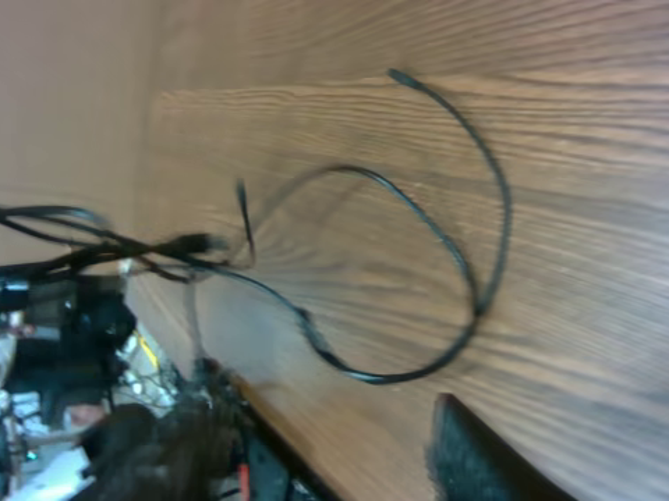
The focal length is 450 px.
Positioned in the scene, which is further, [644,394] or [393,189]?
[393,189]

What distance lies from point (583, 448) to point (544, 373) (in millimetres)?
44

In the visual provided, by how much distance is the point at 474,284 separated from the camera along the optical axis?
1.016 feet

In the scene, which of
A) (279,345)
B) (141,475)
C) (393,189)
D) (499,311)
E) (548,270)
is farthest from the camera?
(279,345)

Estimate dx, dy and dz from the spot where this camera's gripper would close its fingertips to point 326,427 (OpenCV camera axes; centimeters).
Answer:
(-0.7, 13.0, 32.5)

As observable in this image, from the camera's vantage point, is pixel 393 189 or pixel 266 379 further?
pixel 266 379

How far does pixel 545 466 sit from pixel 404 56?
31.3cm

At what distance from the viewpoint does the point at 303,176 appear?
0.47 metres

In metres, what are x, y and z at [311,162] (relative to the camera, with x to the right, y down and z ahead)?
(-0.023, -0.090, 0.460)

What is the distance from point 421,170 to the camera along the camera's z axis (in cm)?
35.0

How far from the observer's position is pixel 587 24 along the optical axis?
0.856ft

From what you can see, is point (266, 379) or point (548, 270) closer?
point (548, 270)

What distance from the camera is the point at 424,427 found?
336 millimetres

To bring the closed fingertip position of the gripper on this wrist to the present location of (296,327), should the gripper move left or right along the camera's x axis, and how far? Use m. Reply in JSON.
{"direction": "left", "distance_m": 0.039}

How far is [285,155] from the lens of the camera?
49.7 centimetres

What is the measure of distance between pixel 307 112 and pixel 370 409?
0.30m

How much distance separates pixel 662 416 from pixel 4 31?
0.95m

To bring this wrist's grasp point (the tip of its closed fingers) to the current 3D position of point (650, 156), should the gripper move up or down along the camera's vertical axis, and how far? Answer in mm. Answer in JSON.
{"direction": "up", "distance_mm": 84}

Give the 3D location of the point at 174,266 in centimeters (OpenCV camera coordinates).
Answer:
(-25.6, 2.6, 72.5)

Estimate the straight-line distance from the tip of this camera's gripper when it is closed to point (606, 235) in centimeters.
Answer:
21.8

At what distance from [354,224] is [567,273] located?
188 mm

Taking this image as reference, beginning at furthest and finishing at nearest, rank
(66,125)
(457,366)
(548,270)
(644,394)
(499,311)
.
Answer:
(66,125) → (457,366) → (499,311) → (548,270) → (644,394)

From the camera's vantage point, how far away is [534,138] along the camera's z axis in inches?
11.12

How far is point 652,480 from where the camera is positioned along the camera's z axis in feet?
0.74

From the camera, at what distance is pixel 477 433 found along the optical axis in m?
0.07

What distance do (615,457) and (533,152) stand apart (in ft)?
0.59

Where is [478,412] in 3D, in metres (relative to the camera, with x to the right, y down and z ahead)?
(0.096, 0.109, 0.302)
